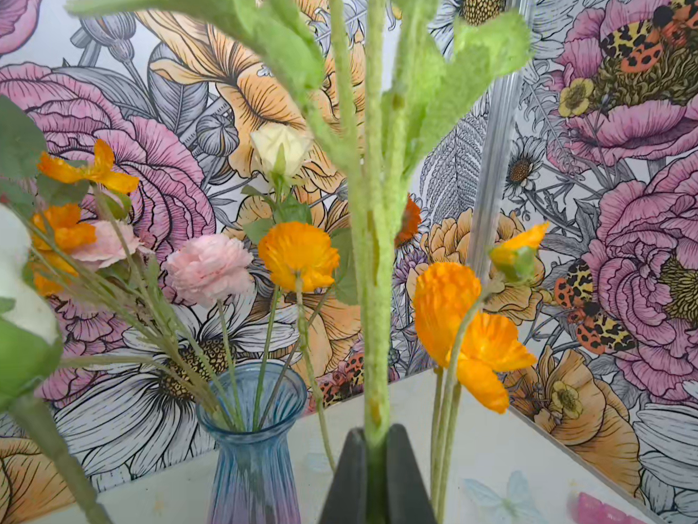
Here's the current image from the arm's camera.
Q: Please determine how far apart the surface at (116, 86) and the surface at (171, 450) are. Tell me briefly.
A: Somewhere around 47.4 cm.
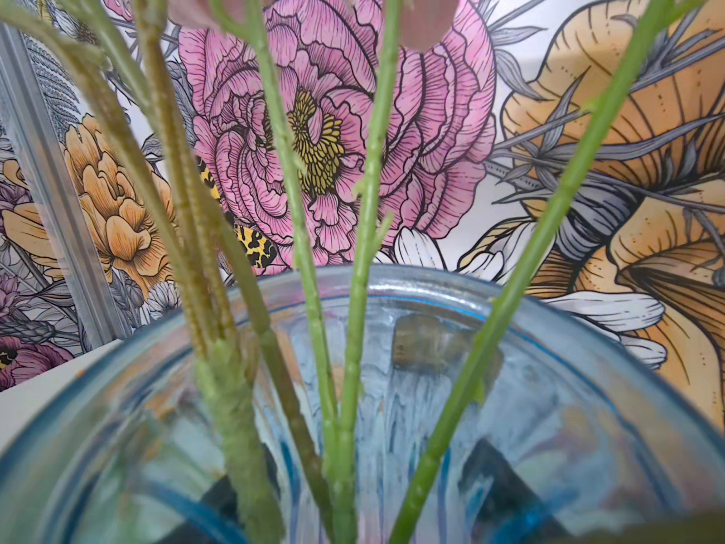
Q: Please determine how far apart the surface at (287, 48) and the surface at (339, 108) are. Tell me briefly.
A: Somewhere around 7.2 cm.
